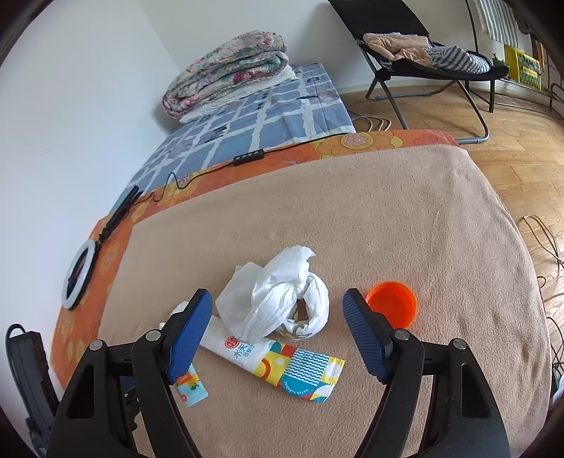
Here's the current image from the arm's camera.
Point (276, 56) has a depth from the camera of 30.7 inches.
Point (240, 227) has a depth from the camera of 11.4 inches.
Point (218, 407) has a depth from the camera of 6.2 inches.
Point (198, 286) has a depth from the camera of 10.1 inches.
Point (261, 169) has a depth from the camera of 15.0 inches.
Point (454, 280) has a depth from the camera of 6.1 inches.
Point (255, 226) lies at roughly 11.0 inches from the camera.
